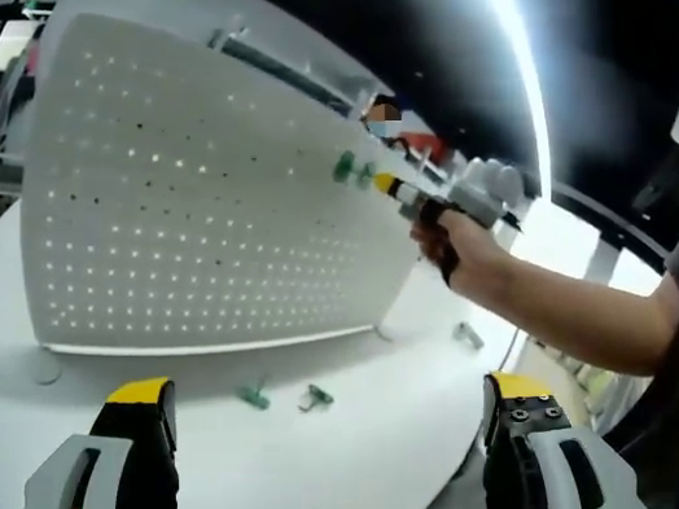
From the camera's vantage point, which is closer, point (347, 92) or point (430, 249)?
point (430, 249)

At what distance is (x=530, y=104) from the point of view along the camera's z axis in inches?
77.25

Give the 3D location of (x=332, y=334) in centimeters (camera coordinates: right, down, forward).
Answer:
(-1.4, 16.8, 56.0)

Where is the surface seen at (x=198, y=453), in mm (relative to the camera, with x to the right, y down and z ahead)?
(-145, 212, 206)

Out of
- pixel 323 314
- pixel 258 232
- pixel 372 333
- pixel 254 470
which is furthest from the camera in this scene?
pixel 372 333

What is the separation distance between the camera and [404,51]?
2.436m

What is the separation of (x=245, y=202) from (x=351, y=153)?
15.9cm

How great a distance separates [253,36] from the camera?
1995 mm

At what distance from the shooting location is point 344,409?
1.222ft

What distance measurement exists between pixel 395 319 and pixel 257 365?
0.499 meters

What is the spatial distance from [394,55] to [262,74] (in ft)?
10.728

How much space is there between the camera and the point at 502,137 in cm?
341.6

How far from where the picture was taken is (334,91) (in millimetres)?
2356

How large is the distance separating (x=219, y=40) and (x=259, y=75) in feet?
6.564

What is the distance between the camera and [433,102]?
333.5 centimetres

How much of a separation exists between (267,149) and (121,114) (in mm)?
162

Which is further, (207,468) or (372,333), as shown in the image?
(372,333)

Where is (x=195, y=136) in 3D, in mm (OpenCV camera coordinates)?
(-136, -112, 219)

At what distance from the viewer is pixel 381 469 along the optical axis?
11.11 inches

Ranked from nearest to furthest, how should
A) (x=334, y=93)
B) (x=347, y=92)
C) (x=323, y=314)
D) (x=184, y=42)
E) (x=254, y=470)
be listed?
(x=184, y=42)
(x=254, y=470)
(x=323, y=314)
(x=334, y=93)
(x=347, y=92)

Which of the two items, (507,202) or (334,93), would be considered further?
(334,93)

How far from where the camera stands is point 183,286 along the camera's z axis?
0.287m

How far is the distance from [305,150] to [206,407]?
33.4 cm
